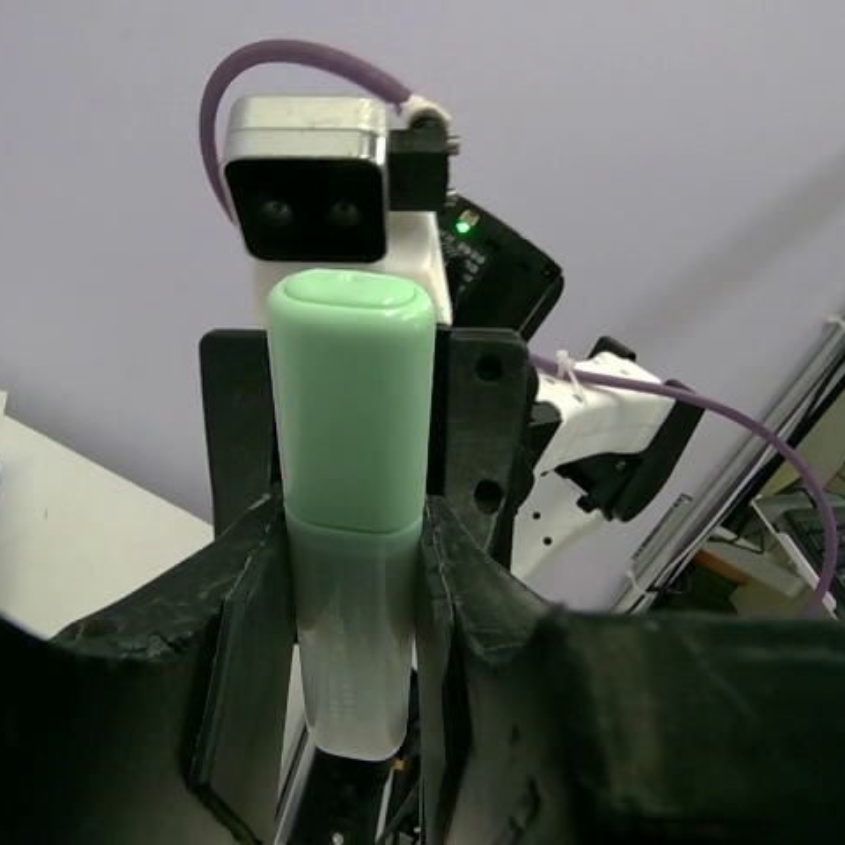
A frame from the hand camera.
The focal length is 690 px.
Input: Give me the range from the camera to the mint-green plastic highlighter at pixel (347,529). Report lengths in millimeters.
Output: approximately 107 millimeters
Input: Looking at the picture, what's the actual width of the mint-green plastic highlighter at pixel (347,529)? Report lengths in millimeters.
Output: approximately 21 millimeters
